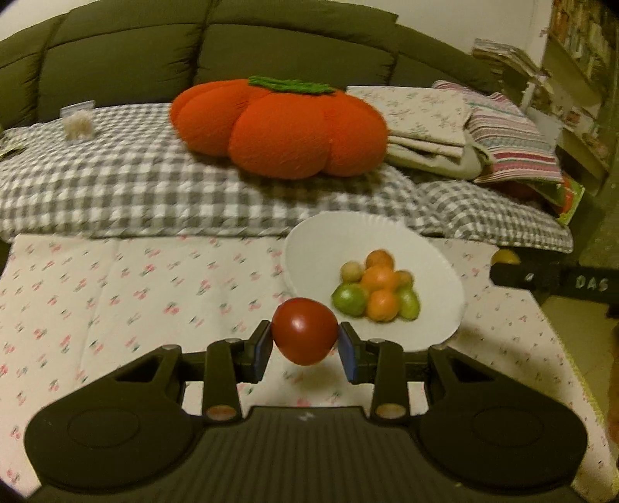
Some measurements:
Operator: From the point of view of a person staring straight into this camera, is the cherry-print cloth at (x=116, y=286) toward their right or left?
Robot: right
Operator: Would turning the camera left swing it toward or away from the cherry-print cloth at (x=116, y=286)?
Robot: toward
